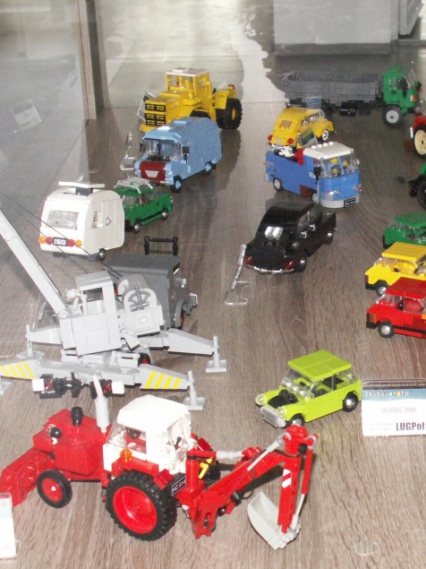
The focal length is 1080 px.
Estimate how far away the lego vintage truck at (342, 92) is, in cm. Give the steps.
Endpoints: (287, 103), (420, 94)
Physical size ≈ 18.7 cm
Size in pixels = √((420 - 287)² + (103 - 94)²) = 133 px
Depth = focal length × physical size / size in pixels = 1080 × 18.7 / 133 = 151.8 cm
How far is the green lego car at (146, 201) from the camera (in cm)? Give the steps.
Endpoints: (119, 180), (137, 231)
Physical size ≈ 5.7 cm
Size in pixels = √((137 - 119)² + (231 - 180)²) = 54 px
Depth = focal length × physical size / size in pixels = 1080 × 5.7 / 54 = 114.0 cm
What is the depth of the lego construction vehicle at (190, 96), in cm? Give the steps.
Endpoints: (140, 111), (242, 108)
Physical size ≈ 13.5 cm
Size in pixels = √((242 - 140)² + (111 - 108)²) = 102 px
Depth = focal length × physical size / size in pixels = 1080 × 13.5 / 102 = 142.9 cm
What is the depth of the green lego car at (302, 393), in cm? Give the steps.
Endpoints: (256, 404), (357, 376)
Physical size ≈ 7.4 cm
Size in pixels = √((357 - 256)² + (404 - 376)²) = 105 px
Depth = focal length × physical size / size in pixels = 1080 × 7.4 / 105 = 76.1 cm
